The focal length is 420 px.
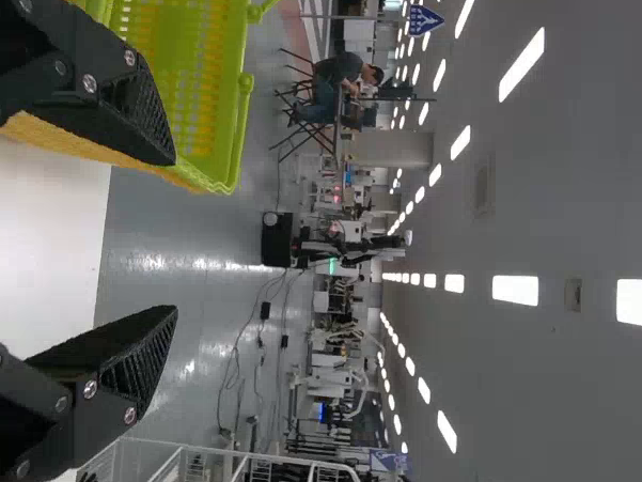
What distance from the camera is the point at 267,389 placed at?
17.636 ft

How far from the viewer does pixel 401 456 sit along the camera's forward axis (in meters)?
6.593

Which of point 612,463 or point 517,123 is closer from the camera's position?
point 612,463

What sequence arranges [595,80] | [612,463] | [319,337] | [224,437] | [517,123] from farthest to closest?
[319,337] → [517,123] → [224,437] → [595,80] → [612,463]

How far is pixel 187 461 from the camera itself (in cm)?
284.9

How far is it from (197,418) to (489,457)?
11.629 feet

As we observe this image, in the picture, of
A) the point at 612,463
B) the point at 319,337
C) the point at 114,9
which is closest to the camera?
the point at 114,9

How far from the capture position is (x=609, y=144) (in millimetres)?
2860

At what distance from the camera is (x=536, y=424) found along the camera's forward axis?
3704 millimetres

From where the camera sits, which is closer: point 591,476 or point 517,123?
point 591,476

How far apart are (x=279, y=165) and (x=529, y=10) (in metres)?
3.246

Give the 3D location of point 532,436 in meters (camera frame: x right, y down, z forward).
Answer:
(1.912, 1.772, 3.764)

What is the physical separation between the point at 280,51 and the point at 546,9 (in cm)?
279.7

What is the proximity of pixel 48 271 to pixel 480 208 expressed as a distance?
573.6 centimetres

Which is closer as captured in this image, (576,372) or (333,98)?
(576,372)

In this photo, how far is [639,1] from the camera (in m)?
2.640

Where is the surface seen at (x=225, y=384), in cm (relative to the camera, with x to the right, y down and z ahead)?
(-80.7, 122.1, 361.2)

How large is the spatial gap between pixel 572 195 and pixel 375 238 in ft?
6.239

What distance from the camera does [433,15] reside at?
557.6 centimetres

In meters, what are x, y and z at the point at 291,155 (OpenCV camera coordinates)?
(-0.410, -1.186, 5.813)

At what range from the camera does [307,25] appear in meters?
6.431

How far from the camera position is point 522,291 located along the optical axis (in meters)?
4.123

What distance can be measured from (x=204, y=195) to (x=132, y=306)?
3.367 feet
